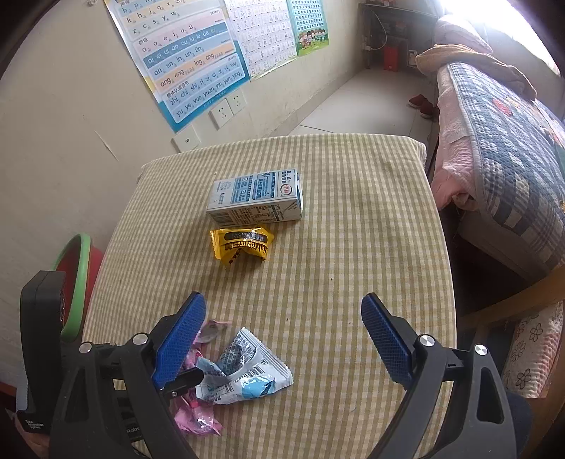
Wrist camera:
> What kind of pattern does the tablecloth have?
Fine beige and cream stripes
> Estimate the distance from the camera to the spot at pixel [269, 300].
21.9 centimetres
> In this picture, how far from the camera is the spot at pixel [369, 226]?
23.7 centimetres
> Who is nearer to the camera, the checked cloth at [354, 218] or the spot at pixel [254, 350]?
The spot at pixel [254, 350]
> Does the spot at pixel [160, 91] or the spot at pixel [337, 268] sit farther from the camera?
The spot at pixel [160, 91]
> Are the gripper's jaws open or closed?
Open
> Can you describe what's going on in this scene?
A gripper with dark jaws and blue tips is held over a cloth-covered table with a small carton and some wrappers on it. Calendar-like posters hang on the wall at the upper left, and a bed with a patterned cover is at the right.
